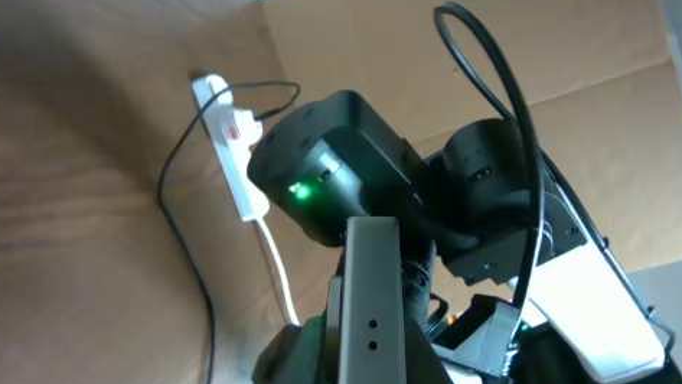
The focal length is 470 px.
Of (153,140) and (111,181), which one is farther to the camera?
(153,140)

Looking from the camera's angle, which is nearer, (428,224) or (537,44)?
(428,224)

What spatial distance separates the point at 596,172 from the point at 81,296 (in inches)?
36.53

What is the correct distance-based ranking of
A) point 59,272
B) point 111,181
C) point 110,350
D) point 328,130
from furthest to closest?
point 111,181
point 110,350
point 59,272
point 328,130

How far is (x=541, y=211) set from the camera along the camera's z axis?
8.87 inches

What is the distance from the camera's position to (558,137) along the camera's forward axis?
3.089 feet

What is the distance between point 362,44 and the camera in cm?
99.9

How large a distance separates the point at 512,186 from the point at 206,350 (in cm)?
40.0

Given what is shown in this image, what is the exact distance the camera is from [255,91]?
87.1 cm

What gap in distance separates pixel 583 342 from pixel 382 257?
0.295m

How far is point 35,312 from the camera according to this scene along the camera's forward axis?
345 millimetres

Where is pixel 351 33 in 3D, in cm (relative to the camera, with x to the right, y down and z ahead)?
(2.3, -34.1, 100.1)

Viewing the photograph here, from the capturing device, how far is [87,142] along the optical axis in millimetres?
439

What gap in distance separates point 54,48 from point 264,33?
629mm

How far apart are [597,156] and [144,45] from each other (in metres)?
0.852

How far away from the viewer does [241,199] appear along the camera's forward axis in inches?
26.17

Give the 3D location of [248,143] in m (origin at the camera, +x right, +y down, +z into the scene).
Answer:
(-0.126, -0.067, 0.655)

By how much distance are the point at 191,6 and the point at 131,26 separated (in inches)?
7.46

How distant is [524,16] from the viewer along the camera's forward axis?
0.909m

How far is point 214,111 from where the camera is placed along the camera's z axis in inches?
25.54

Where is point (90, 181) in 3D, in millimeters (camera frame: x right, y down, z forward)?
(-221, -10, 429)

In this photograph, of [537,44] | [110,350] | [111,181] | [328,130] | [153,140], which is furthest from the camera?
[537,44]
